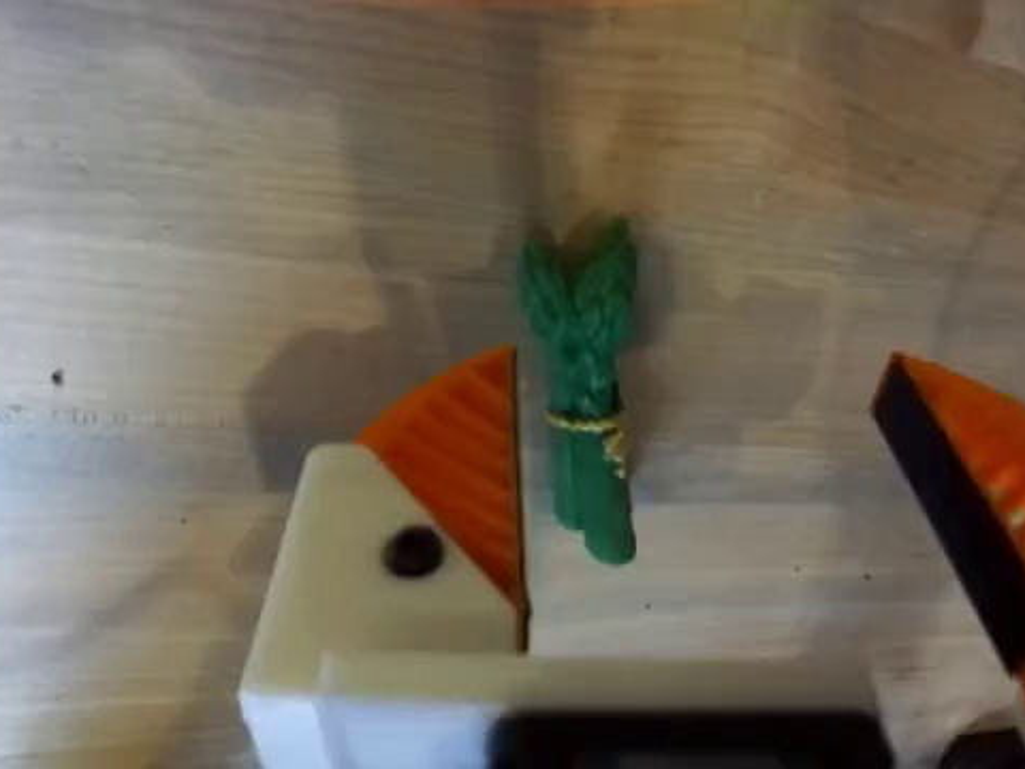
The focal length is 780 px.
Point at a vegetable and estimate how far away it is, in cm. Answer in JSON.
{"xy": [579, 396], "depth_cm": 21.8}
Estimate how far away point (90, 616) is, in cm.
21.5
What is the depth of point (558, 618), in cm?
26.9
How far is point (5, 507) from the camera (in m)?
0.20
